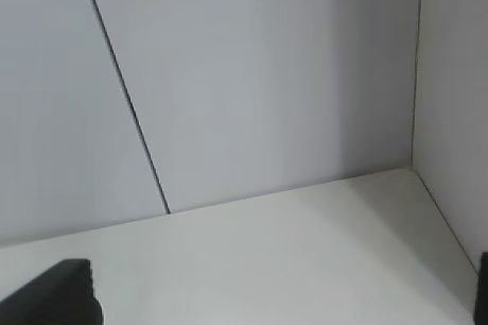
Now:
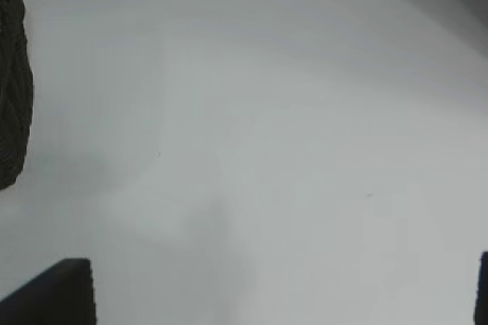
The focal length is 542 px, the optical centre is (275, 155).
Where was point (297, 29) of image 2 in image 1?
[325, 240]
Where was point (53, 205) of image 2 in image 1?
out of view
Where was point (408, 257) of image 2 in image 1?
out of view
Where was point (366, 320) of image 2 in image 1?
out of view
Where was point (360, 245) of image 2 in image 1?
out of view
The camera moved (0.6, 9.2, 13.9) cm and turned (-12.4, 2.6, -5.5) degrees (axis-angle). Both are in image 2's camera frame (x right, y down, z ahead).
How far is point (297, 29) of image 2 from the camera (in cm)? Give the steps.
In image 1: (325, 240)
Lens distortion: small
With the camera's turn undone = (325, 240) rotated by (12.4, -2.6, 5.5) degrees = (297, 125)
Parallax in y = 125 − 29 = 96 px
Pixels from centre = 125 − 155 = -30 px
Depth = (focal length × move down − pixels from centre × move ahead) ÷ parallax = (542 × 9.2 − (-30) × 13.9) ÷ 96 = (4986.4 − (-417)) ÷ 96 = 5403.4 ÷ 96 = 56.3 cm
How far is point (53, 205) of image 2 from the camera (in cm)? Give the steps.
In image 1: out of view, so can't triangulate
Estimated depth ≈ 44.3 cm
